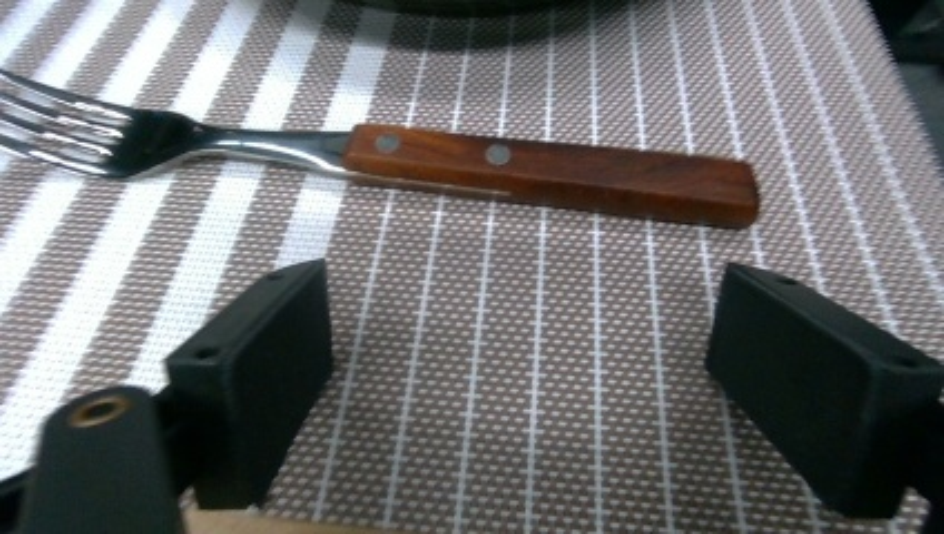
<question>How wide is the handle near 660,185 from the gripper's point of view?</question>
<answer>The true width of the handle near 660,185 is 0.015 metres.</answer>
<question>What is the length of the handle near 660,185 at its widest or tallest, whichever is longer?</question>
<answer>The true length of the handle near 660,185, not its pixel size, is 0.097 metres.</answer>
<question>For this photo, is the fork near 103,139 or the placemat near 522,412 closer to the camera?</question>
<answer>Between the fork near 103,139 and the placemat near 522,412, the lens is nearest to the placemat.</answer>
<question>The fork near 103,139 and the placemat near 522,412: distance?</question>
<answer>The estimated distance from the placemat near 522,412 to the fork near 103,139 is 0.130 metres.</answer>
